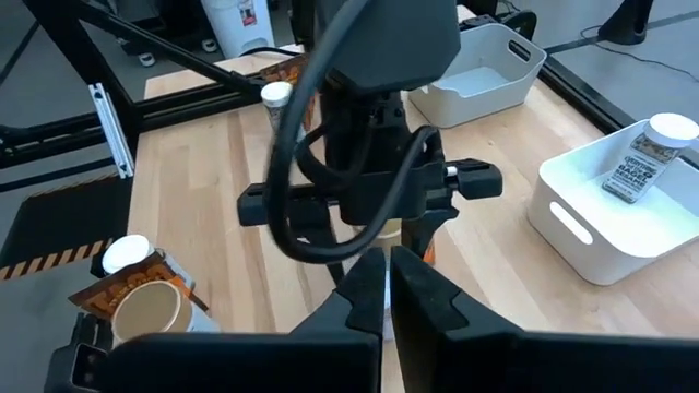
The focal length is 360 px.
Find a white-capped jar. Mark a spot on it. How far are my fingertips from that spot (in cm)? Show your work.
Where the fingertips would meet: at (385, 259), depth ≈ 10.9 cm
White-capped jar: at (671, 130), depth ≈ 37.8 cm
Ahead = object depth - fingertip depth = 37.8 - 10.9 = 26.9 cm
Right of the fingertips ≈ 33.4 cm
Down from the fingertips ≈ -9.2 cm
Straight-line distance = sqrt(ahead^2 + right^2 + down^2) = sqrt(26.9^2 + 33.4^2 + (-9.2)^2) = 43.9 cm
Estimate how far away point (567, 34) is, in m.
2.343
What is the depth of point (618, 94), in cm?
190.6
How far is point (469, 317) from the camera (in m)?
0.063
